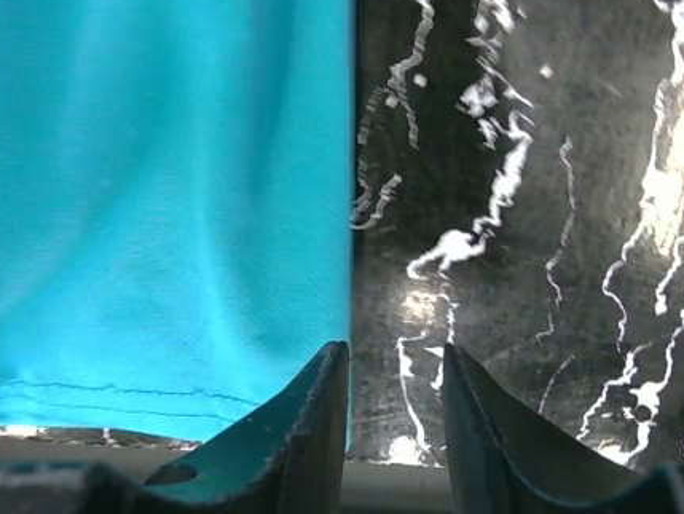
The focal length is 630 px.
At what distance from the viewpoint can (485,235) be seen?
0.565 feet

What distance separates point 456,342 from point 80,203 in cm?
10.8

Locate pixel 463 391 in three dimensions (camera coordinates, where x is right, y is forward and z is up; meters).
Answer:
(0.021, 0.108, -0.024)

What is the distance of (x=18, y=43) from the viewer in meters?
0.138

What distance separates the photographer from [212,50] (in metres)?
0.144

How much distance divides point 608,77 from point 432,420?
11.4 cm

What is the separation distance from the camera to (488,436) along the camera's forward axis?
8.7 cm

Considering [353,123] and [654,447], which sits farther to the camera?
[654,447]

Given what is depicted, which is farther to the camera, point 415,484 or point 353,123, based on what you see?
point 415,484

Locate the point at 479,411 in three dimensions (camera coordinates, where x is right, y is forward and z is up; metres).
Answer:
(0.022, 0.097, -0.024)

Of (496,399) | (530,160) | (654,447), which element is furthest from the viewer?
(654,447)

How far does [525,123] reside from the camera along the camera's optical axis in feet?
0.524

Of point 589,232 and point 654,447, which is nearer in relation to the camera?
point 589,232

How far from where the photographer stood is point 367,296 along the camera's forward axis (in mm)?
182

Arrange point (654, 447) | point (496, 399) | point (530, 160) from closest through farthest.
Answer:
1. point (496, 399)
2. point (530, 160)
3. point (654, 447)

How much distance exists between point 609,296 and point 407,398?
0.227 feet

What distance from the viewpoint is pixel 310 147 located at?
0.512 feet

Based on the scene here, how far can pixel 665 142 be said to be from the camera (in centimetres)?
15.8

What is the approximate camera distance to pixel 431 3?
15.1 centimetres

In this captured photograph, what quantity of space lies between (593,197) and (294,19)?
0.090m

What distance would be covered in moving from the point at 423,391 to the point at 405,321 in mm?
25

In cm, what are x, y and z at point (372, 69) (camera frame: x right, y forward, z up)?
(0.8, 15.9, 4.7)
